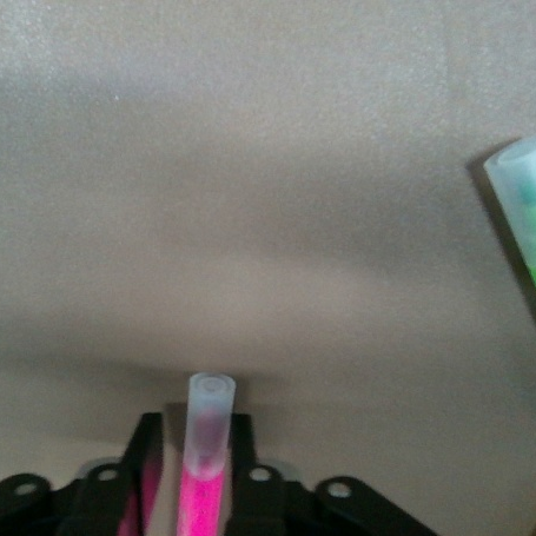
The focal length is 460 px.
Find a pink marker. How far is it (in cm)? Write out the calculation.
Position in the image: (211, 391)
Endpoints: (183, 468), (223, 472)
Size in pixels = sqrt((223 - 183)^2 + (472 - 468)^2) = 40 px
Real size ≈ 1.4 cm
Depth = focal length * real size / size in pixels = 460 * 1.4 / 40 = 16.1 cm
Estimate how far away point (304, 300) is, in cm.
14.8
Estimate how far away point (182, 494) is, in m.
0.167
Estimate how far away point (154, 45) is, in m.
0.123
